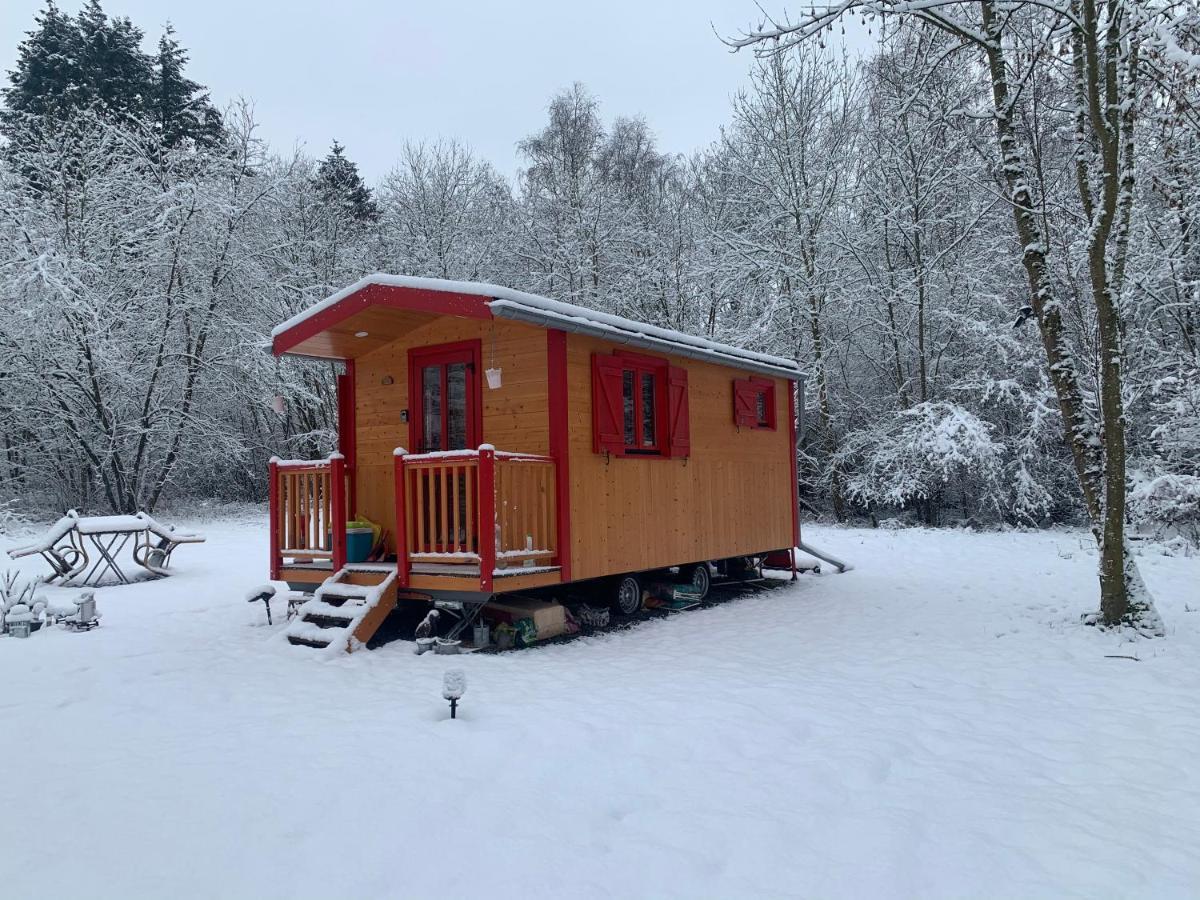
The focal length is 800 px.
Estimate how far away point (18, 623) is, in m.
6.297
